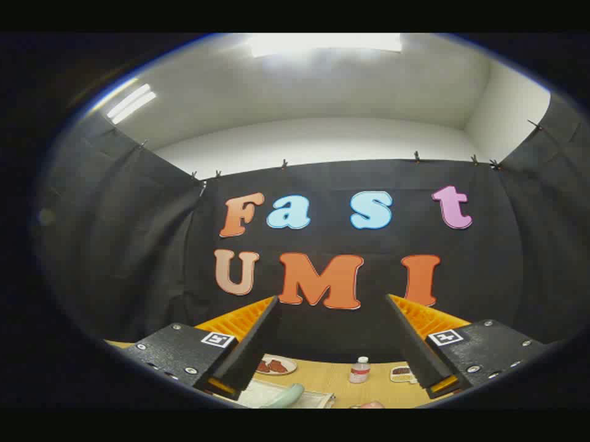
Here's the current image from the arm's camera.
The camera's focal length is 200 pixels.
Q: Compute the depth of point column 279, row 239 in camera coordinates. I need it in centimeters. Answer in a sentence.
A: I'd say 92.1 centimetres.
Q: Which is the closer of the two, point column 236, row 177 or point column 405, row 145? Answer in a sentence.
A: That's point column 236, row 177.
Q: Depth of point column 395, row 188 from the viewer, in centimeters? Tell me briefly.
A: Roughly 84.5 centimetres.
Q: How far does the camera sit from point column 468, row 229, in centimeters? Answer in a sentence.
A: That's 64.7 centimetres.
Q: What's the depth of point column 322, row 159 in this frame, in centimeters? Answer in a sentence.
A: I'd estimate 174.0 centimetres.
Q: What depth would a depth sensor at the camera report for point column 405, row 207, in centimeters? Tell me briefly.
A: About 79.2 centimetres.
